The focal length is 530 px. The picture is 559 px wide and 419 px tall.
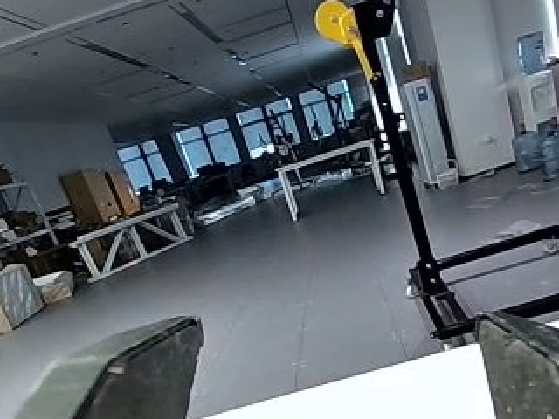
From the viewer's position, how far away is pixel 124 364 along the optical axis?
0.071 m

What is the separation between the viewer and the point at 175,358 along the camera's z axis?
3.50 inches

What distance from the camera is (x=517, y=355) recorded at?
0.247 ft

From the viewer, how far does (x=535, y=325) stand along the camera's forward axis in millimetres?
81
